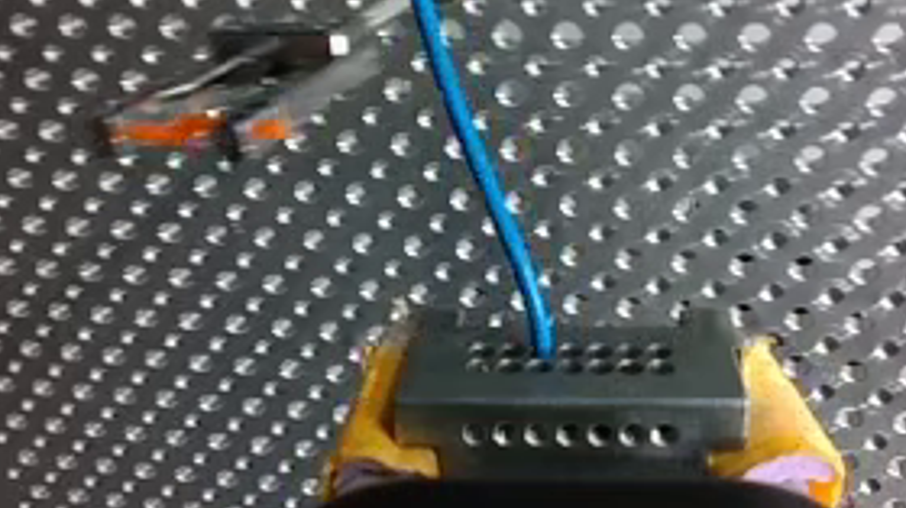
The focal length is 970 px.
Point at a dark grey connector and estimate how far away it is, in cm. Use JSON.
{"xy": [571, 380], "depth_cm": 11.5}
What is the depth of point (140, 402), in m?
0.424
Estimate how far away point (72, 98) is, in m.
0.364
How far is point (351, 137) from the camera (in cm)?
35.3
